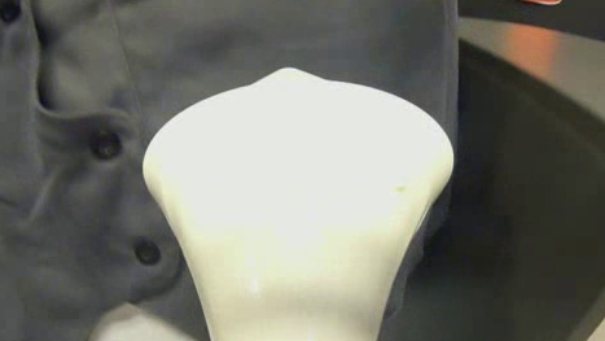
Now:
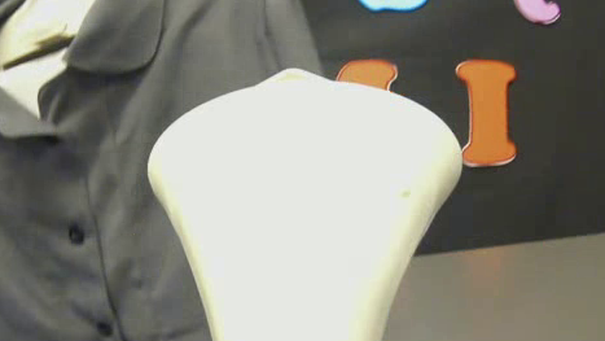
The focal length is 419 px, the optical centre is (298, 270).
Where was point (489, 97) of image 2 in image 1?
out of view
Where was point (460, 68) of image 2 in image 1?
out of view
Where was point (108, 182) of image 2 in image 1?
out of view
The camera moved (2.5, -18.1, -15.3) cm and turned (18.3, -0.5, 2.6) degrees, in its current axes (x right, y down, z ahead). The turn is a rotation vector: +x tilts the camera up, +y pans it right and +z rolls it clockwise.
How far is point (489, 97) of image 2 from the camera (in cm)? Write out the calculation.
Same point in image 1: out of view, so can't triangulate
Estimated depth ≈ 89.8 cm
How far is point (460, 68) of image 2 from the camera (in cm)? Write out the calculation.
Same point in image 1: out of view, so can't triangulate
Estimated depth ≈ 86.3 cm
